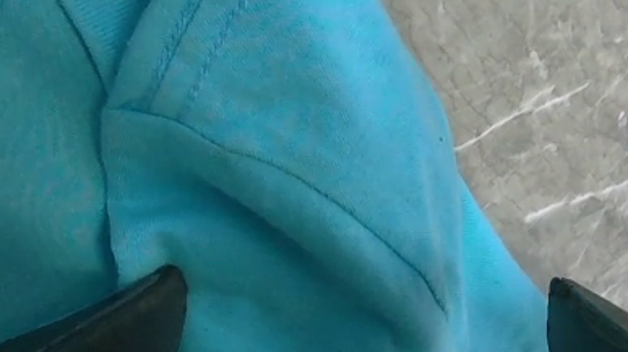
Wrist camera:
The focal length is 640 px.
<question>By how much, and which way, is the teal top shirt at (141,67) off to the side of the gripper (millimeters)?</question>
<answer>Close to 40 millimeters left.</answer>
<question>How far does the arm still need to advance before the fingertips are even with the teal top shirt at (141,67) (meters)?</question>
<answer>Estimated 0.014 meters.</answer>
